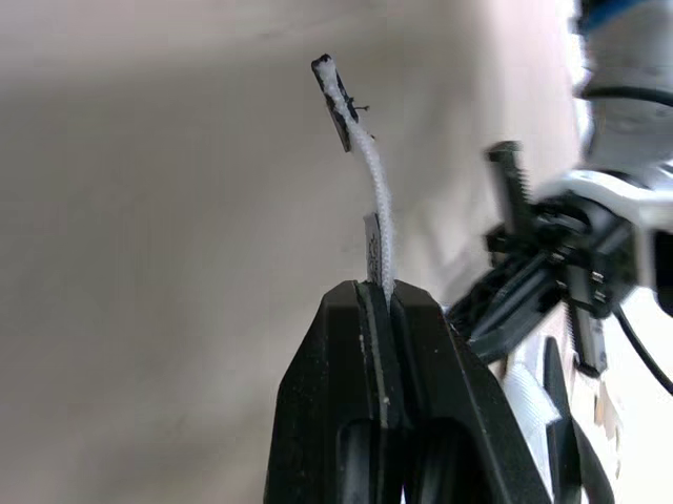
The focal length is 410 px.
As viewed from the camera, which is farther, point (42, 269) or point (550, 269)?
point (550, 269)

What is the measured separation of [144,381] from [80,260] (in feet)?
0.10

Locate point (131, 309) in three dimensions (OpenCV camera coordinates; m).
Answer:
(-0.047, 0.012, 0.092)

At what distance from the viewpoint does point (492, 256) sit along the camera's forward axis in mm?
204

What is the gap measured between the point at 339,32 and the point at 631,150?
16.9cm

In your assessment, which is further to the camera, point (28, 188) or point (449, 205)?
point (449, 205)

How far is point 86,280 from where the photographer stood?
0.280 feet

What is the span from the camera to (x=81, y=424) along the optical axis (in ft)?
0.27

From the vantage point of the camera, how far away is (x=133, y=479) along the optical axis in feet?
0.30

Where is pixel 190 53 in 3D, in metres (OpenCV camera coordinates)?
(-0.040, -0.054, 0.108)

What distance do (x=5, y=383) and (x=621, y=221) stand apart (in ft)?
0.69

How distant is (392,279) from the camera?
8.5 centimetres

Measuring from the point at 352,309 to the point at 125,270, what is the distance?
5.4 cm

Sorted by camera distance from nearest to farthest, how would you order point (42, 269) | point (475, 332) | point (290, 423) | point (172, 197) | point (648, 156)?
point (290, 423) < point (42, 269) < point (172, 197) < point (475, 332) < point (648, 156)

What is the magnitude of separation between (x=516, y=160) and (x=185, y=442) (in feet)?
0.53

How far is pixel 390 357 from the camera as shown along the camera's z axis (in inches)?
2.63

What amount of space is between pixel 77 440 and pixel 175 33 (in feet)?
0.32

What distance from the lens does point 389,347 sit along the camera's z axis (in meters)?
0.07

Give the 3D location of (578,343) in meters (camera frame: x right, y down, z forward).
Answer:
(0.112, 0.042, 0.191)

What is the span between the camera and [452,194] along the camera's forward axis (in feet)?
0.78

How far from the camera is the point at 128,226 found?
9.3 centimetres

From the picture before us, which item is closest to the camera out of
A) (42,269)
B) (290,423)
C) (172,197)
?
(290,423)

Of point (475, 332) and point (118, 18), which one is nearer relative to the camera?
point (118, 18)
